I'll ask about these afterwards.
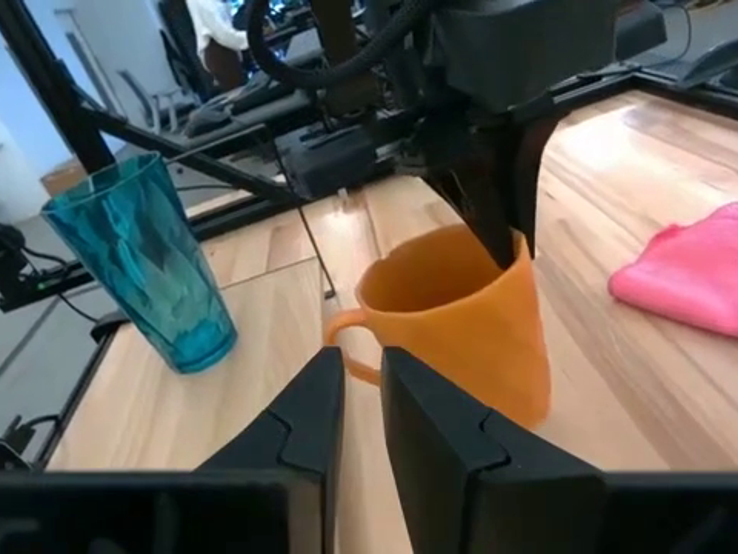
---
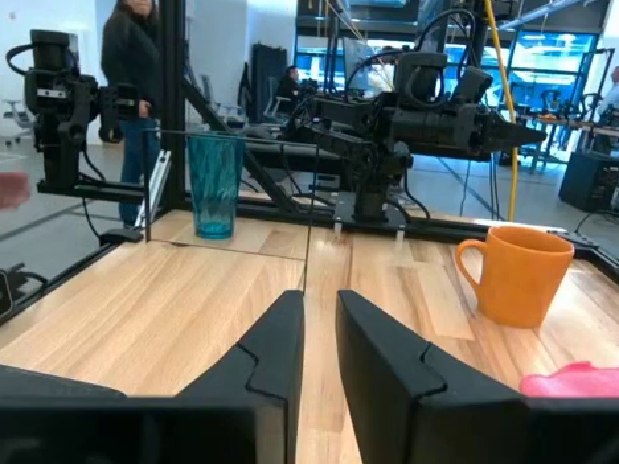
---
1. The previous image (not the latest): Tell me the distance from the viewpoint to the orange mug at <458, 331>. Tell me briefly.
About 23.4 cm.
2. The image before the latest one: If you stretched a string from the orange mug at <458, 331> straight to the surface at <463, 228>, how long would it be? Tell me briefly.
approx 7.5 cm
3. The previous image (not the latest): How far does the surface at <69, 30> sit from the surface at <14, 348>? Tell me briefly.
323.7 cm
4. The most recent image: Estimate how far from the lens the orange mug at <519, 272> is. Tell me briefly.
Roughly 47.2 cm.
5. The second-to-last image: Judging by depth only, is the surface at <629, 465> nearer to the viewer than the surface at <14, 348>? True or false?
True
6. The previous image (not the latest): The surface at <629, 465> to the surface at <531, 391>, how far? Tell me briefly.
Around 6.1 cm.
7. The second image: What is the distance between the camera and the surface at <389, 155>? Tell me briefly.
70.9 cm from the camera.
